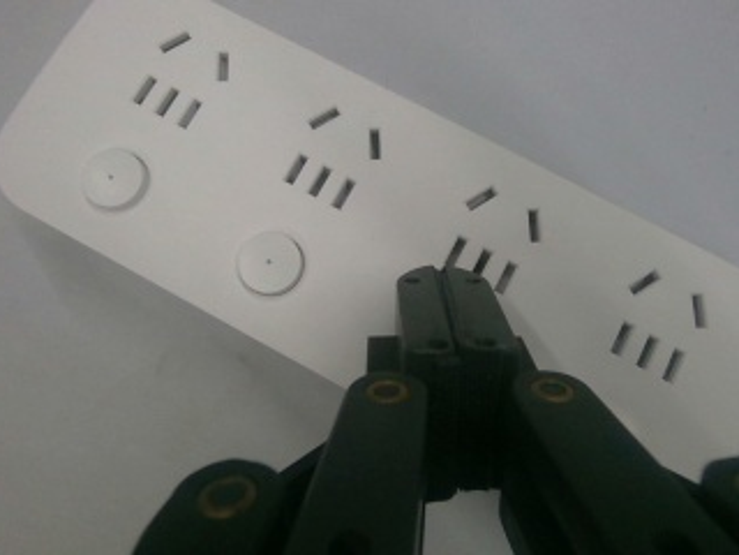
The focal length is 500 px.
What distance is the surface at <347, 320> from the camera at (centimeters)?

11.2

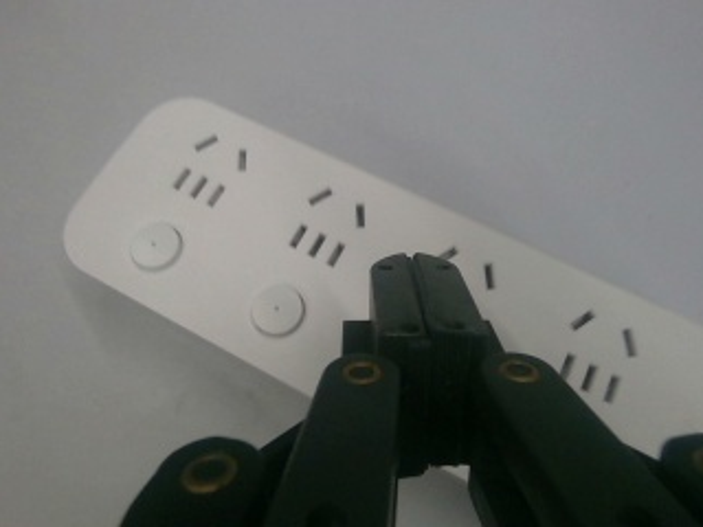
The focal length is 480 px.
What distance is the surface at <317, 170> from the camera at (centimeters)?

14.9

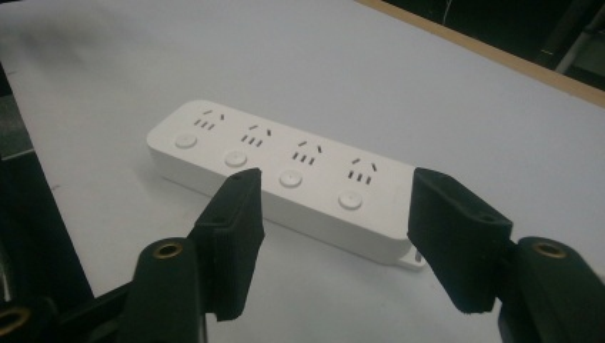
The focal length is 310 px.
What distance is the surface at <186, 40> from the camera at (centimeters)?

40.5

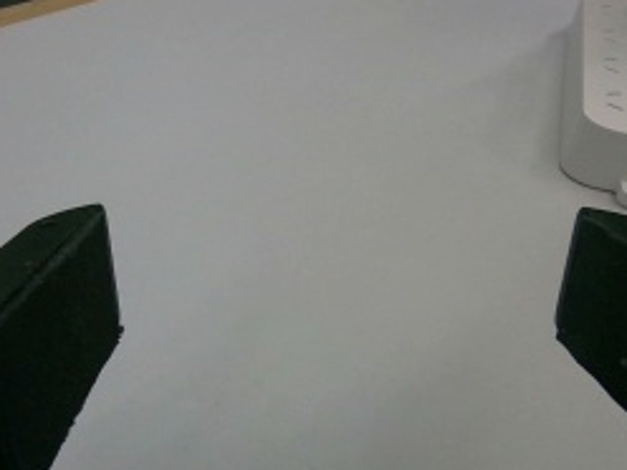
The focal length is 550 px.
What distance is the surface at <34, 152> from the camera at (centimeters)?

29.2

